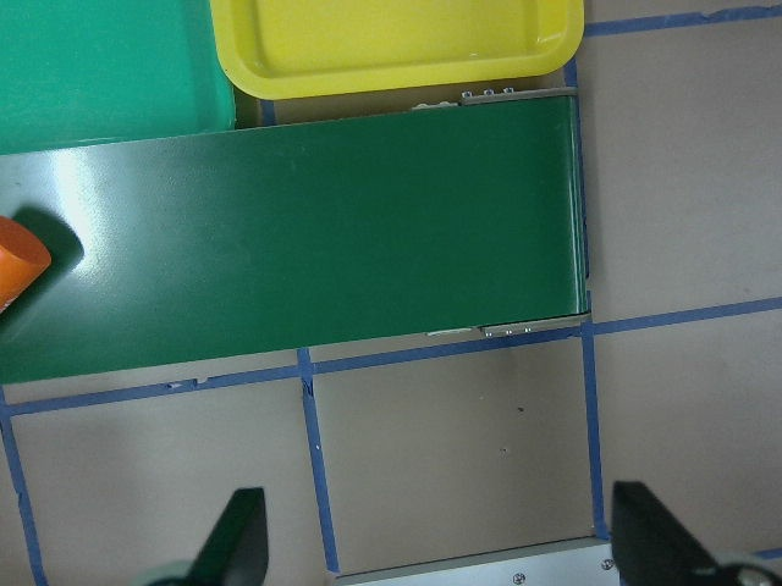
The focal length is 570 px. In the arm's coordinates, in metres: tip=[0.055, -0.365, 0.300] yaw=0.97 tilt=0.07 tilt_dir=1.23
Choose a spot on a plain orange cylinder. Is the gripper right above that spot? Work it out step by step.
Plain orange cylinder: pixel (26, 256)
Where the gripper would land: (384, 329)
Offset right in the picture ≈ -0.222 m
Offset up in the picture ≈ 0.069 m
Picture right, in the arm's axes = (cos(yaw), sin(yaw)) = (cos(0.97), sin(0.97)) = (0.565, 0.825)
Picture up, in the arm's axes = (-sin(yaw), cos(yaw)) = (-0.825, 0.565)
Move = offset right * picture right + offset up * picture up = -0.222 * (0.565, 0.825) + 0.069 * (-0.825, 0.565) = (-0.182, -0.144) m
Goal = tip + move = (0.055, -0.365) + (-0.182, -0.144) = (-0.127, -0.509) m
Length of the move = sqrt((-0.182)^2 + (-0.144)^2) = 0.232 m
Lined up (within 0.02 m)? 0.232 >= 0.02, so no
